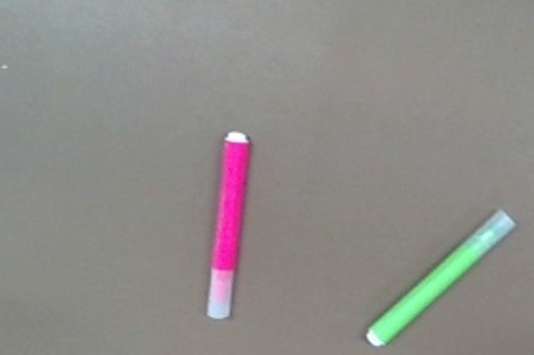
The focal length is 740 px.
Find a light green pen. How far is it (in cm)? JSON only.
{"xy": [388, 327], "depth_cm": 52.9}
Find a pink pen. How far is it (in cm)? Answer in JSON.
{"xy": [236, 152], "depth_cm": 51.1}
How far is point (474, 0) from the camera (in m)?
0.500
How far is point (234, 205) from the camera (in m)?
0.520
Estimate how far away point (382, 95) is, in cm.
51.2
